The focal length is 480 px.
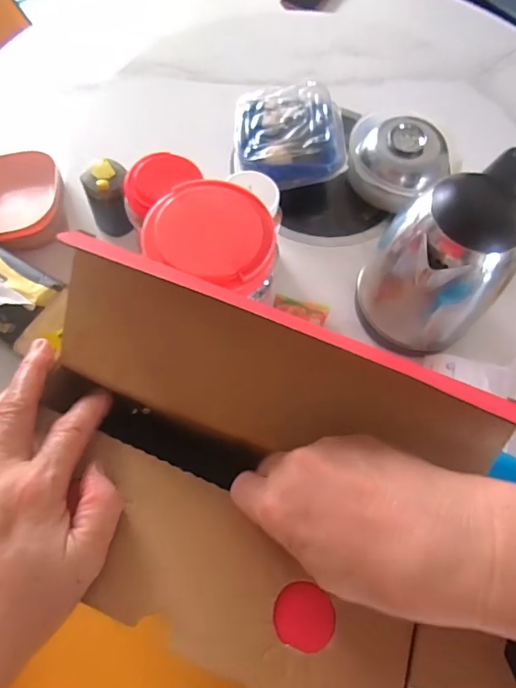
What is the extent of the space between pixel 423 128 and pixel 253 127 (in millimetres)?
244

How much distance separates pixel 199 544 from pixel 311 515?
0.098m

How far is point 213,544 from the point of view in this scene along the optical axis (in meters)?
0.275

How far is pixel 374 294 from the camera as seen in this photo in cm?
58.4

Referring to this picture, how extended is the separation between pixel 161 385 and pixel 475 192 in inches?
13.90

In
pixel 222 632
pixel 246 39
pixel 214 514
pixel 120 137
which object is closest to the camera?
pixel 222 632

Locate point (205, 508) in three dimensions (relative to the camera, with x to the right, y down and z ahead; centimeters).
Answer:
(-3.1, 9.8, 28.6)

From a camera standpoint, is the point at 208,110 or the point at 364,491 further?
the point at 208,110

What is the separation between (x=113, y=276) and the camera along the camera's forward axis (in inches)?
10.91

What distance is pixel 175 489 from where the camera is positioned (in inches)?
11.34

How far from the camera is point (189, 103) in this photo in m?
0.778

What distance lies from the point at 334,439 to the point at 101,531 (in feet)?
0.425

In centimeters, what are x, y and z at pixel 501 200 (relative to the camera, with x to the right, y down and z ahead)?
(23.1, -13.6, 45.5)

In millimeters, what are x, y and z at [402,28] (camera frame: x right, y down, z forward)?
(279, -607, 924)

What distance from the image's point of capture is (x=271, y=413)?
27.8 cm

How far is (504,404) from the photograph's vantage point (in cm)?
23.6

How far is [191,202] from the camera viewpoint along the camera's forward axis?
432 mm

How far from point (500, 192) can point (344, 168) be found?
25.1 centimetres

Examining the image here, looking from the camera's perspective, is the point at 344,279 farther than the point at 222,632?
Yes

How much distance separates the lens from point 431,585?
180 millimetres

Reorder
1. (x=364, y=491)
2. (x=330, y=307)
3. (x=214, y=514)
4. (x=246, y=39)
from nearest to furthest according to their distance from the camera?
(x=364, y=491), (x=214, y=514), (x=330, y=307), (x=246, y=39)

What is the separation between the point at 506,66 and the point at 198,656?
3.643ft

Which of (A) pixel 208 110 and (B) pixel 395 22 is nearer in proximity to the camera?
(A) pixel 208 110
